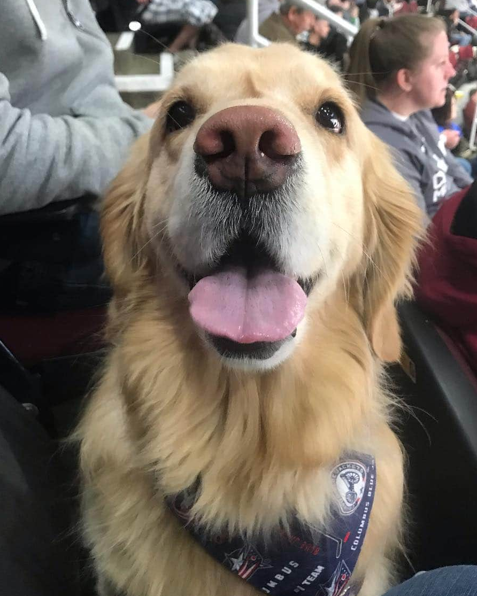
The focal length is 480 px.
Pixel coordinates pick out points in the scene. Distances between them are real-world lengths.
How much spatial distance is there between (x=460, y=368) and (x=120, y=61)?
5.70 feet

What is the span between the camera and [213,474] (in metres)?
0.77

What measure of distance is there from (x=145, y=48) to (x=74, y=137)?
1.28 metres

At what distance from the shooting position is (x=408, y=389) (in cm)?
108

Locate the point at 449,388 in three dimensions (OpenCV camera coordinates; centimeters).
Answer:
(38, 16, 88)

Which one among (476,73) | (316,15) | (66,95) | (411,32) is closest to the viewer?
(66,95)

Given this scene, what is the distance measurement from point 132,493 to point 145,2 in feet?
7.15

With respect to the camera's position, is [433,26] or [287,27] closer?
[433,26]

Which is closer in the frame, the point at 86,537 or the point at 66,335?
the point at 86,537

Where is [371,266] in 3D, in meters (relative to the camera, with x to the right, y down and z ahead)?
(0.26, -0.06, 0.94)

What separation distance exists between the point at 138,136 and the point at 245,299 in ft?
2.00

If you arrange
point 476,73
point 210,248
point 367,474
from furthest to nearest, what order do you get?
point 476,73 > point 367,474 > point 210,248

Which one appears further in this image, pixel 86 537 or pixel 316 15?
pixel 316 15

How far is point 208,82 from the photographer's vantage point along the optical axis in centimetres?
83

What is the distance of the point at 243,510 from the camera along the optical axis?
765 mm

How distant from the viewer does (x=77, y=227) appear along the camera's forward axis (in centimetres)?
114

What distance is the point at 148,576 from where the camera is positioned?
0.82 metres

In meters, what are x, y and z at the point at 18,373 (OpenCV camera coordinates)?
(-0.52, 0.18, 1.13)

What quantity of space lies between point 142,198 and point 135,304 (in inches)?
8.2

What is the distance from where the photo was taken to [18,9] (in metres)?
0.97

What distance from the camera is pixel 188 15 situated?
2194mm

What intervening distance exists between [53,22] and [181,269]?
0.72 meters

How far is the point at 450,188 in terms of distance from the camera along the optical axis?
2.08 metres
